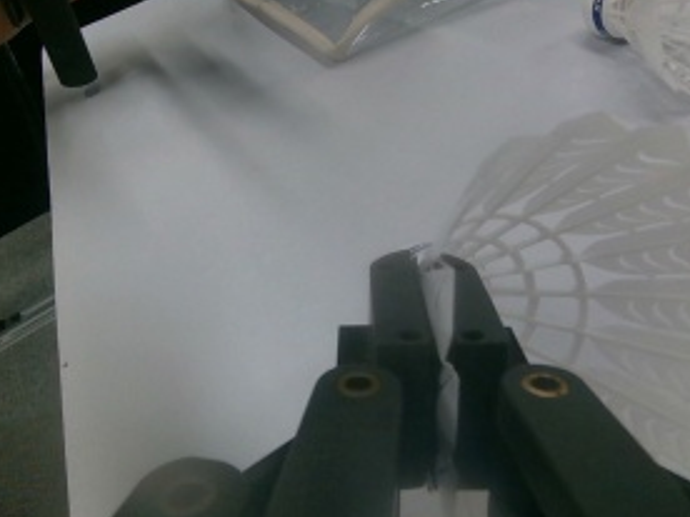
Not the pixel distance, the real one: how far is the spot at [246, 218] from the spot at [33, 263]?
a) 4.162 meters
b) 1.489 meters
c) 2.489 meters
b
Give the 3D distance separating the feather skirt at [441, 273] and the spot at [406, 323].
0.022 meters
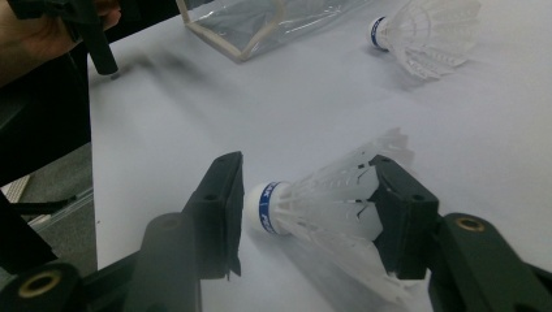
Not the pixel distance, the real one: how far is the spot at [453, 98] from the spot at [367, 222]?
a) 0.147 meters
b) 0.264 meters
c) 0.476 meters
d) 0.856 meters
a
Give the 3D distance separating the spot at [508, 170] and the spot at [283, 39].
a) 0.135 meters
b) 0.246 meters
b
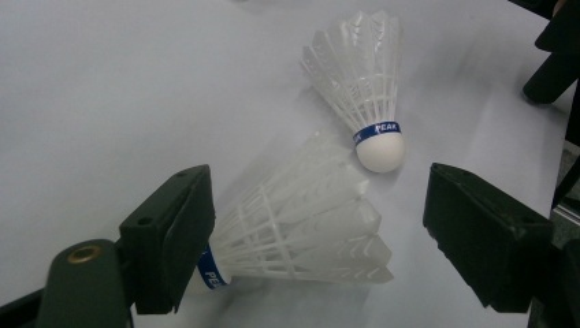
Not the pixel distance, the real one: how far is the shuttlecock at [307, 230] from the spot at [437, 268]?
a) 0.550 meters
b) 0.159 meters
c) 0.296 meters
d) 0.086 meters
d
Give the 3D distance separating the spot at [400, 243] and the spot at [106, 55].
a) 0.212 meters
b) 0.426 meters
a
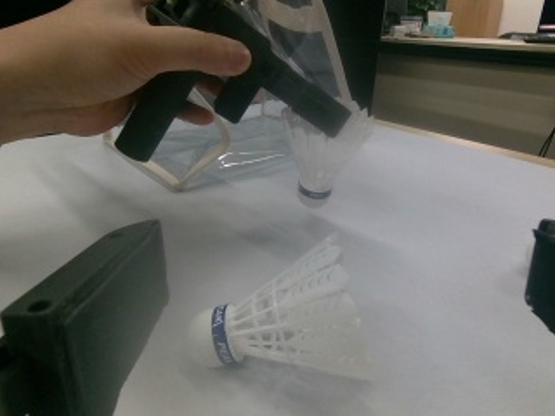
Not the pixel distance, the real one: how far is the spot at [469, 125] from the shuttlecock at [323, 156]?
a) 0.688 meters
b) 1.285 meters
b
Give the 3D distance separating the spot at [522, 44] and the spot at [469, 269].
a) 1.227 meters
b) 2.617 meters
a
